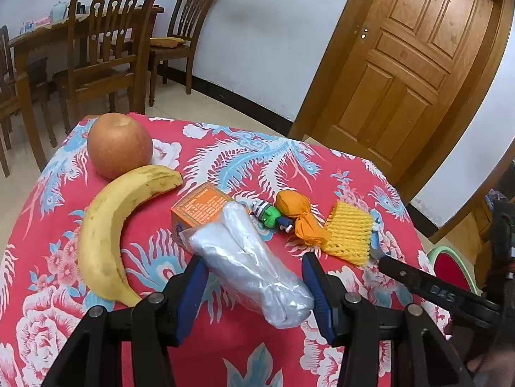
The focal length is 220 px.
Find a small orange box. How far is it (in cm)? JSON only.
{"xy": [201, 205], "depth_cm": 16.4}
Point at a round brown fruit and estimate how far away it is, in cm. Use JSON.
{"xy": [118, 143], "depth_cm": 17.3}
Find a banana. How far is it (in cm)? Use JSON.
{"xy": [100, 265], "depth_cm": 12.1}
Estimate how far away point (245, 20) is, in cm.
115.1
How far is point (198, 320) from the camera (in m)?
0.14
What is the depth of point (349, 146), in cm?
150.7
